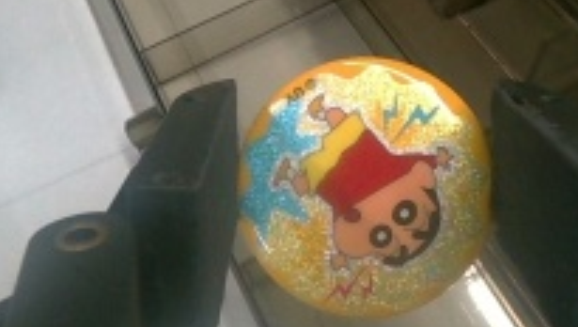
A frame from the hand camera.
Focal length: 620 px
**Question:** How far apart are the spot at <520, 38> and the glittery orange-yellow ball at <365, 181> in real space, point to point in centimeters?
**Answer:** 6.4

**Question:** How far apart are the spot at <573, 187> and the spot at <100, 224> in real space, point to point in centimeters?
**Answer:** 5.4

**Question:** How far apart are the spot at <52, 54> and the spot at <257, 204> in real space, point to point in centimeters?
**Answer:** 14.3

**Question:** How far apart are the spot at <401, 77> and the spot at <71, 69> in real space, point to point in centimeters?
**Answer:** 14.4

**Question:** Please compare the glittery orange-yellow ball at <365, 181> and the spot at <71, 69> and say which is nearer to the camera.
**Answer:** glittery orange-yellow ball at <365, 181>

**Question:** Which has the larger distance to the camera, the spot at <520, 38> or the spot at <573, 187>?
**Answer:** spot at <520, 38>

